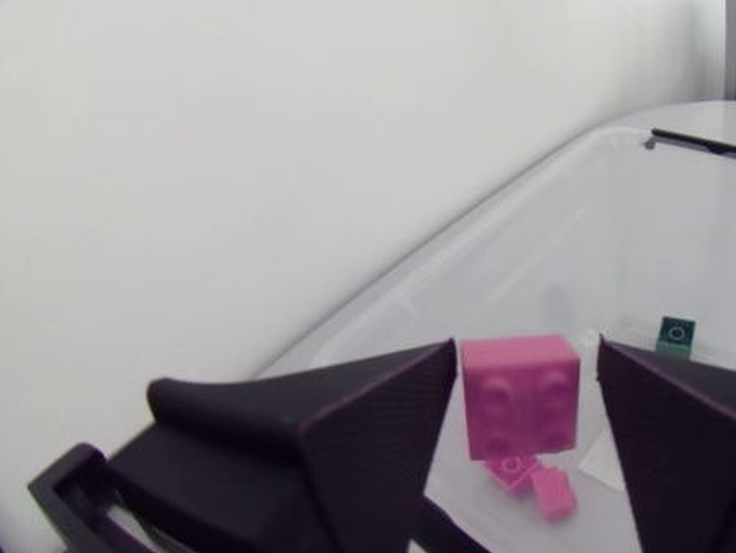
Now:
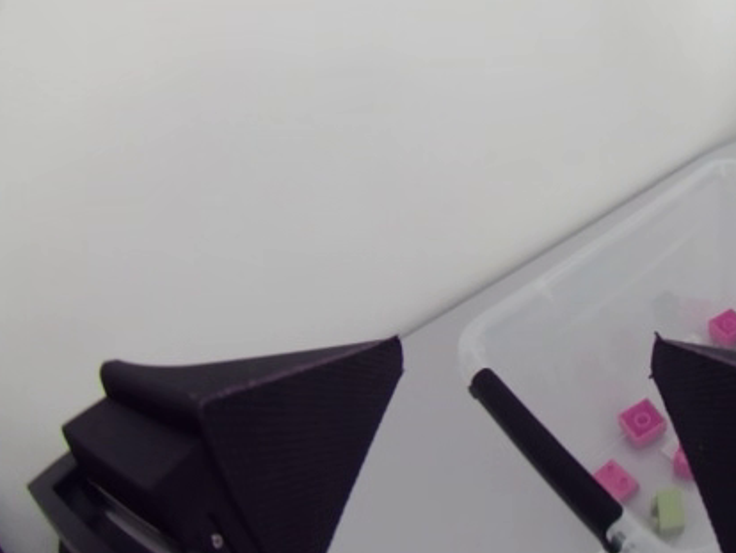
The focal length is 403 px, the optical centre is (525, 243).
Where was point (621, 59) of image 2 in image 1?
[489, 35]
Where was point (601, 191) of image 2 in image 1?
[470, 179]
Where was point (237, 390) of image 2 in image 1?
on the gripper
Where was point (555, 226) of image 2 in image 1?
[422, 222]
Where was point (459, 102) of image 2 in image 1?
[308, 86]
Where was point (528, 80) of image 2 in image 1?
[386, 59]
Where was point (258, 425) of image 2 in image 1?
on the gripper
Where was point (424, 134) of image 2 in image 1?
[268, 125]
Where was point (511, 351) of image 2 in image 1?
hidden
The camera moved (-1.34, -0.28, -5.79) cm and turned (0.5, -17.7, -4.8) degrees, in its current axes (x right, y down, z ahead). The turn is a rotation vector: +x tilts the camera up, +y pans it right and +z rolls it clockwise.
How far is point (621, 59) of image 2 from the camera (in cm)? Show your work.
In image 1: (489, 35)
Lens distortion: too large to triangulate
Depth ≈ 56.1 cm
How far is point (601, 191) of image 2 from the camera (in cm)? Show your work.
In image 1: (470, 179)
Lens distortion: small
With the camera's turn undone = (470, 179) rotated by (-0.5, 17.7, 4.8) degrees = (601, 183)
Parallax in y = 183 − 191 = -8 px, too small to triangulate
Depth ≈ 62.8 cm
